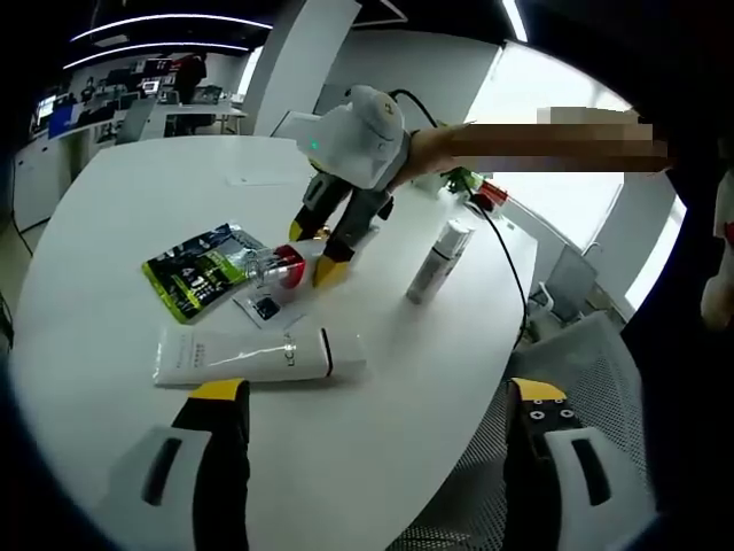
How far is the point at x=379, y=334 to the white tube at x=254, y=355? about 5.6 inches
Is the white tube at x=254, y=355 less than 12 inches from the camera? (Y/N) Y
What's the distance from my viewpoint to the point at x=379, y=334? about 10.6 inches
